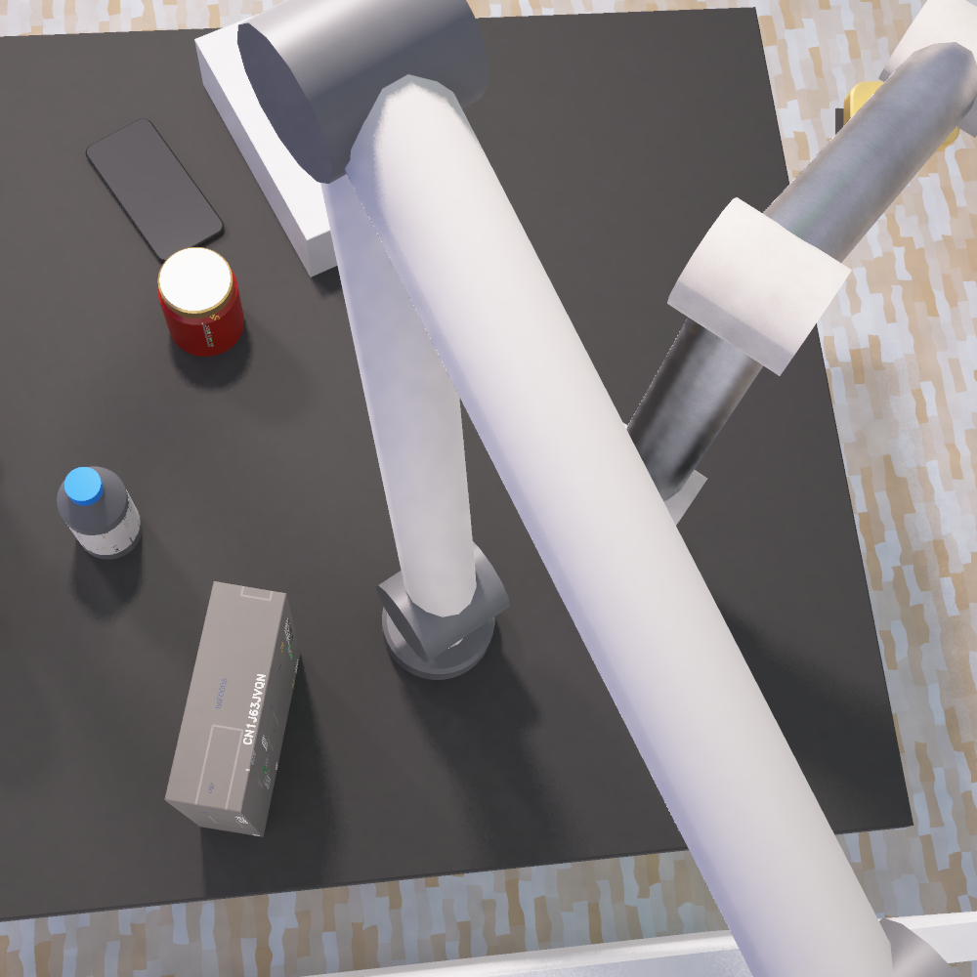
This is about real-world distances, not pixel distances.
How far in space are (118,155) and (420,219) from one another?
90.4 cm

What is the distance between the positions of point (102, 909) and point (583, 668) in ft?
1.53

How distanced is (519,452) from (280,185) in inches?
31.98

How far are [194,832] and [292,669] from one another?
0.536ft

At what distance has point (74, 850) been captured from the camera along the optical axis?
1200 millimetres

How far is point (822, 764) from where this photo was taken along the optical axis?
4.179 ft

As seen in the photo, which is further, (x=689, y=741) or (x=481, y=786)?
(x=481, y=786)

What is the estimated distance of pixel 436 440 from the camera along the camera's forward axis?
2.906 ft

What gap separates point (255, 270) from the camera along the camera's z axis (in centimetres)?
138.5

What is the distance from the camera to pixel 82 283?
1.37 metres

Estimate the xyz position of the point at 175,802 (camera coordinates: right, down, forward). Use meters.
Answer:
(-0.226, 0.227, 1.014)

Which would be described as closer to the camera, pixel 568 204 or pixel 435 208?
pixel 435 208

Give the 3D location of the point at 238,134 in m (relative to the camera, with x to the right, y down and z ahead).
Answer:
(-0.247, -0.351, 1.389)

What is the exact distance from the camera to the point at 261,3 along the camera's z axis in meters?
2.56

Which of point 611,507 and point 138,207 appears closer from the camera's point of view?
point 611,507

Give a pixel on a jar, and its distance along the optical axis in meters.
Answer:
(200, 301), 1.264 meters

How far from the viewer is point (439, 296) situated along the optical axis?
1.966 feet

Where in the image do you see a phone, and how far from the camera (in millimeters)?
(154, 190), 1395 millimeters

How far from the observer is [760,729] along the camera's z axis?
23.16 inches
